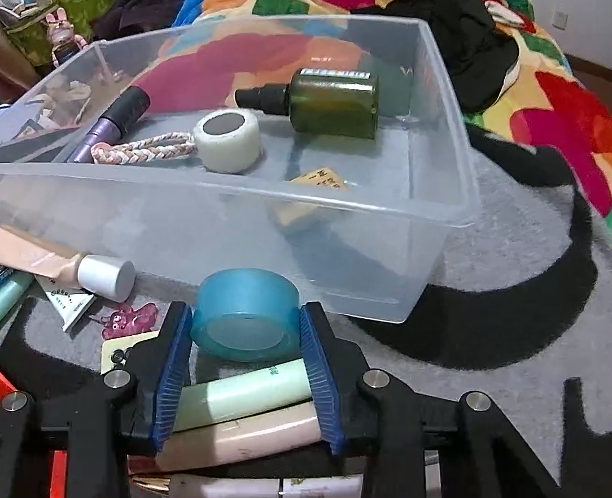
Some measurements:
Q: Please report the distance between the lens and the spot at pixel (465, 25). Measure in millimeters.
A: 481
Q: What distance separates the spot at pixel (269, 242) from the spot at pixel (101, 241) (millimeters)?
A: 87
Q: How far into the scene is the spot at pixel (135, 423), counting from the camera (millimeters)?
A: 63
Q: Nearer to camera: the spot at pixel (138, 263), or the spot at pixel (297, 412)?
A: spot at pixel (297, 412)
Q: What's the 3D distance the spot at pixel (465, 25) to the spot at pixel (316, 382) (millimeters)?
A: 645
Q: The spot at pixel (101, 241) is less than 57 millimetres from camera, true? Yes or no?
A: no
